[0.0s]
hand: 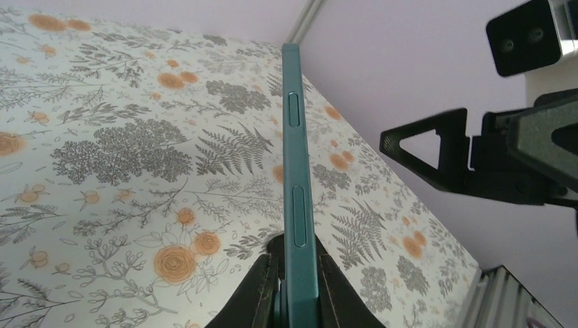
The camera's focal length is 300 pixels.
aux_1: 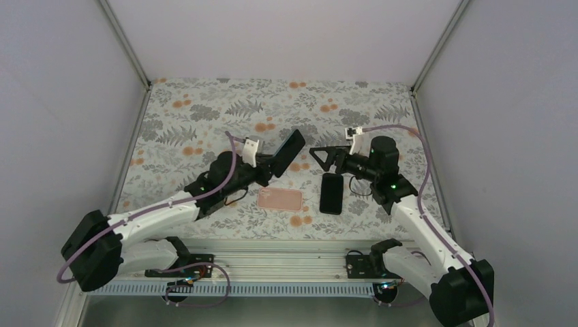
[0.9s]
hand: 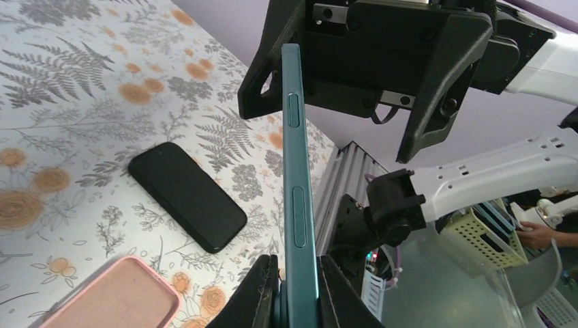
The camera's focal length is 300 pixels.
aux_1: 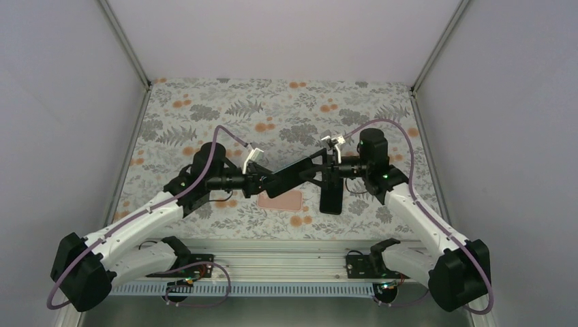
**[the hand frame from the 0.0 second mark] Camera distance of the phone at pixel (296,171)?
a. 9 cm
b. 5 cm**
a

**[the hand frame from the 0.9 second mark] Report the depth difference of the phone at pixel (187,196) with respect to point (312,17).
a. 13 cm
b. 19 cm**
b

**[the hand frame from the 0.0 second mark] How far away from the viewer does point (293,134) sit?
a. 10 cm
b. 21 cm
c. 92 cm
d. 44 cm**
a

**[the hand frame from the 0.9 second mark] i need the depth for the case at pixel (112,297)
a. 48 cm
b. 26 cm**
b

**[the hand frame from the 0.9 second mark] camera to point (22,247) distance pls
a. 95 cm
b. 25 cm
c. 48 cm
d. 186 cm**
b

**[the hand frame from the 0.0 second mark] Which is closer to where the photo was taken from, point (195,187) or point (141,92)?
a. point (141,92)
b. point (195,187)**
b

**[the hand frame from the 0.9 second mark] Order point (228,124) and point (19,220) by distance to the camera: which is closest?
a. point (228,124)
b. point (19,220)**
b

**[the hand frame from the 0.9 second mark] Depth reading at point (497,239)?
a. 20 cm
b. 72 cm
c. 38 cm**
b

